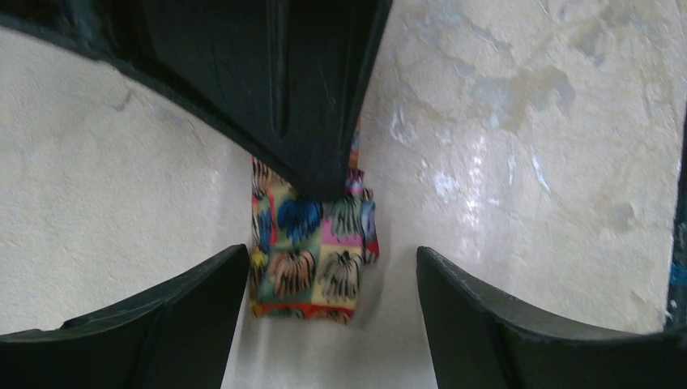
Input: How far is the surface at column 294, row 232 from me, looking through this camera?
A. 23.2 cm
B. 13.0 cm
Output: B. 13.0 cm
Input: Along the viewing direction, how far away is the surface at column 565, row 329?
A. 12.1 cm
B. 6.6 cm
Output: B. 6.6 cm
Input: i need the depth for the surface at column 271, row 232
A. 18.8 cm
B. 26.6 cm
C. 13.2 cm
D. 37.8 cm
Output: C. 13.2 cm
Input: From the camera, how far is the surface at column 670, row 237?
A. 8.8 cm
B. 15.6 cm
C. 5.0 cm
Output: B. 15.6 cm
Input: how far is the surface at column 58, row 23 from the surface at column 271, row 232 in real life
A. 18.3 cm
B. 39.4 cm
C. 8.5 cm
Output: C. 8.5 cm
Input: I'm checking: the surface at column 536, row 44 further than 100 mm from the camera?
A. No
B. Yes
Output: B. Yes
